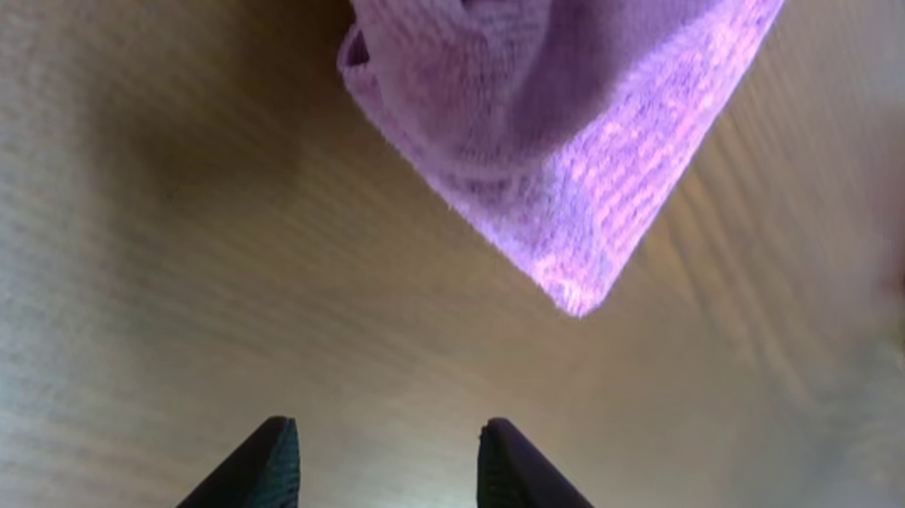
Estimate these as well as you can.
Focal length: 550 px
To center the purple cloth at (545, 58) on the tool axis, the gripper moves 32 mm right and 59 mm up.
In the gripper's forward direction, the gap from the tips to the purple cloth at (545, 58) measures 41 mm.
